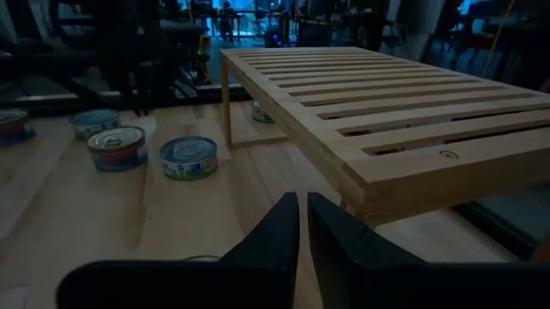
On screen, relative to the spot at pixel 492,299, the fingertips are higher.
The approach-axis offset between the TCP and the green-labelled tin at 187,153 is 11.8 in.
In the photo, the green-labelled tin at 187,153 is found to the left of the gripper.
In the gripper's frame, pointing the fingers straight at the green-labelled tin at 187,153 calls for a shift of 5.7 in to the left and 3.5 in down.
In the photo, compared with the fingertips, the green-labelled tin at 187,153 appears higher.
